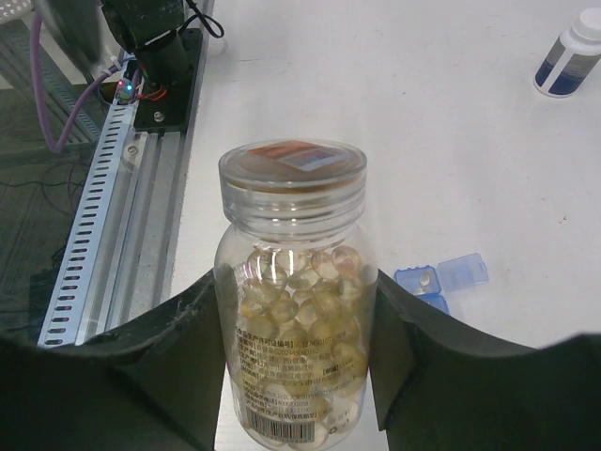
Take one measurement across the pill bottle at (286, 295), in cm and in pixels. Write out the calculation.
Real size ≈ 4.6 cm
Endpoints: (217, 295), (374, 295)
Size in pixels = 374 - 217 = 157 px
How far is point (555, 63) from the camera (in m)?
0.431
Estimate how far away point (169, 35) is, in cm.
44.6
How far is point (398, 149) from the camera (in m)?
0.431
